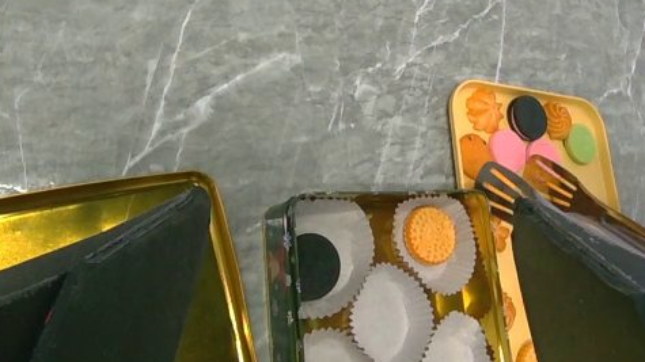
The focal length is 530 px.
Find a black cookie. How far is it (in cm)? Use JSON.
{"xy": [315, 265], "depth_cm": 37.5}
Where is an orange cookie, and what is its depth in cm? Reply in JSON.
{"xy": [429, 235], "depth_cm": 43.1}
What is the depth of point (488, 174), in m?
0.492
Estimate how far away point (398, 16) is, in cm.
49.9
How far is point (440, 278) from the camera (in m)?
0.418
